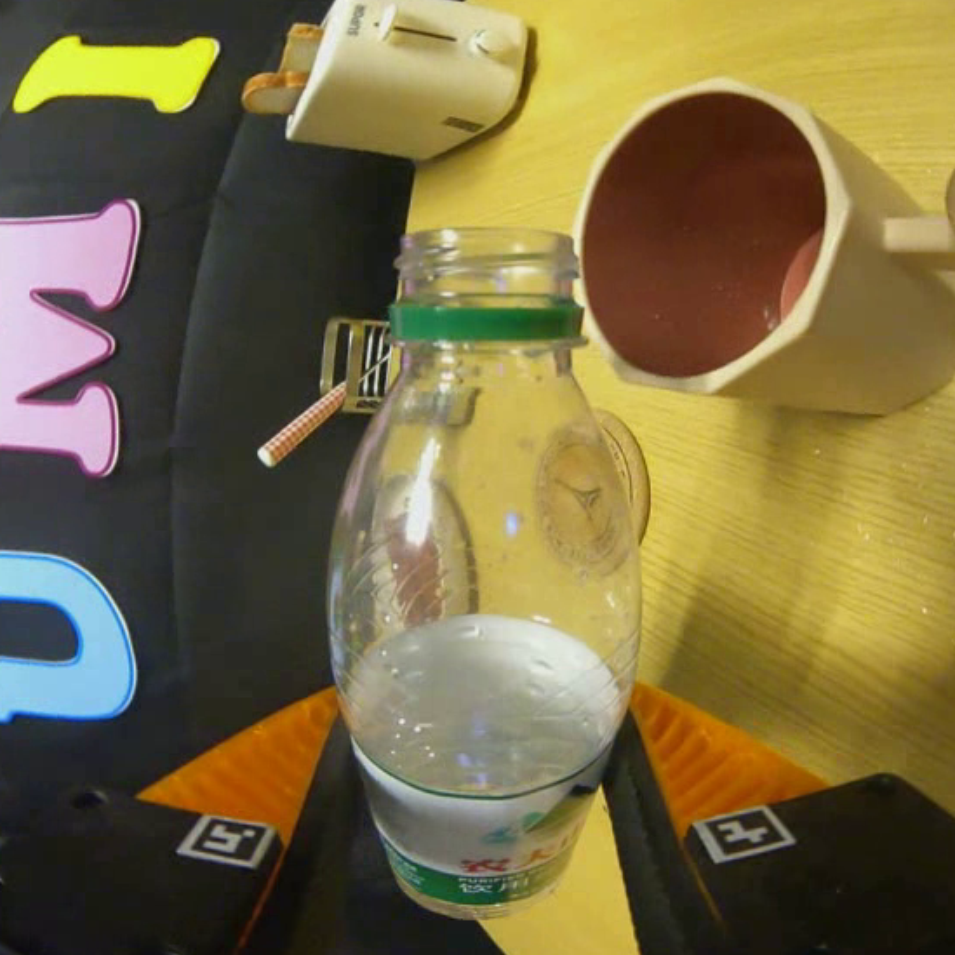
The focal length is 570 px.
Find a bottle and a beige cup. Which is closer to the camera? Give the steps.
Bottle: pixel (486, 534), depth ≈ 8.8 cm
Beige cup: pixel (773, 270), depth ≈ 18.5 cm
Depths: 8.8 < 18.5
Closer: bottle
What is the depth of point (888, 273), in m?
0.102
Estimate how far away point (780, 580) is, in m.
0.207
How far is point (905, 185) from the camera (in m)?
0.147
